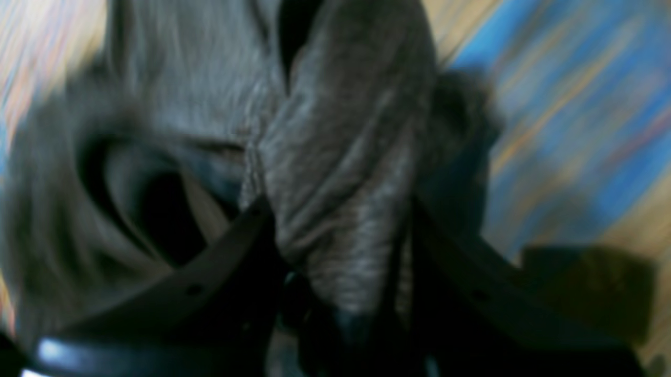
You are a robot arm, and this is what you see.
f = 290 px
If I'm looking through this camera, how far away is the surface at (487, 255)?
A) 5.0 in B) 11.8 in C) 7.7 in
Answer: A)
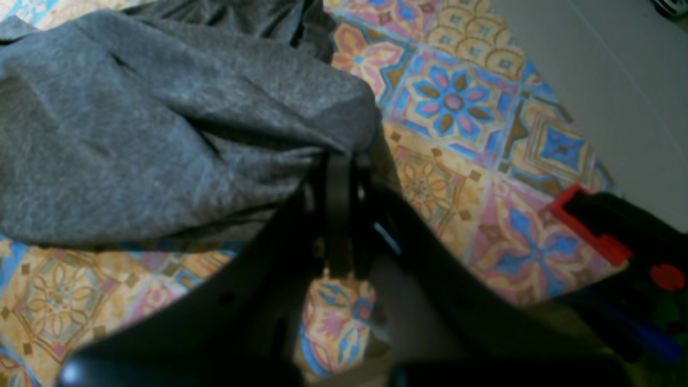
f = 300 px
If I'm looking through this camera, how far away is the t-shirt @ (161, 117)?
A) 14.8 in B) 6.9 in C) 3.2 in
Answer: B)
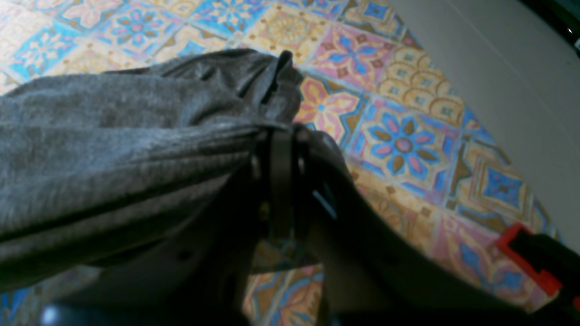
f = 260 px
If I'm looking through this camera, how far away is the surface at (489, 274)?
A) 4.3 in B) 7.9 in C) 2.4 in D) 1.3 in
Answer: B)
